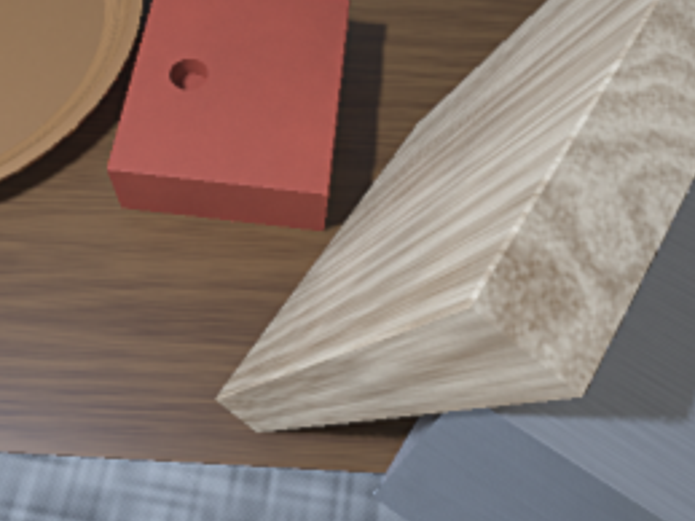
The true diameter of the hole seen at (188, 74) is 1.3cm.
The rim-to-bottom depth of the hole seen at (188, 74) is 0.8cm.
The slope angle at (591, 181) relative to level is 18 deg.
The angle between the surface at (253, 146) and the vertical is 90 deg.
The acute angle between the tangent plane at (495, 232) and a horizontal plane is 71 deg.
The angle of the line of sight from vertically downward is 25 deg.
